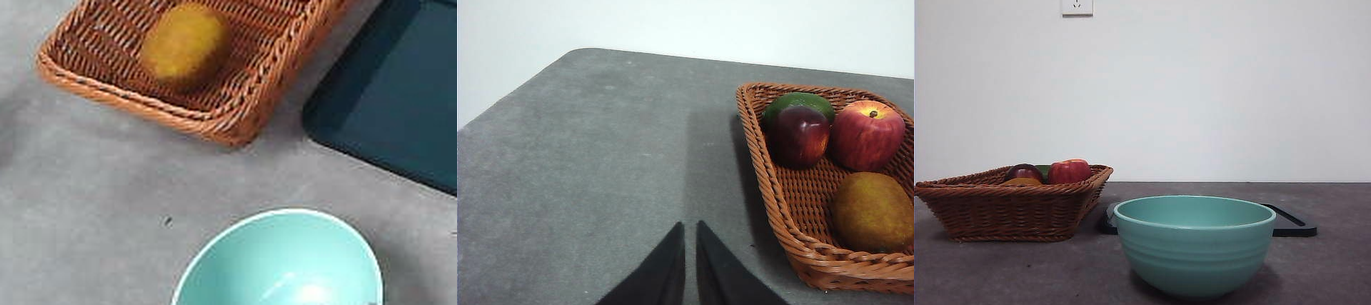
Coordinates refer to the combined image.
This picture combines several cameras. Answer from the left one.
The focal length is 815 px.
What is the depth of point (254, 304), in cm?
48.0
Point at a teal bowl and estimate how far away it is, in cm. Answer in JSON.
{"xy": [280, 294], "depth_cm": 48.6}
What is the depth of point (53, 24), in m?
0.72
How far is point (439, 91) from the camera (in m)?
0.58
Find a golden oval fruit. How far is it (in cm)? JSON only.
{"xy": [189, 40], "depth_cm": 60.8}
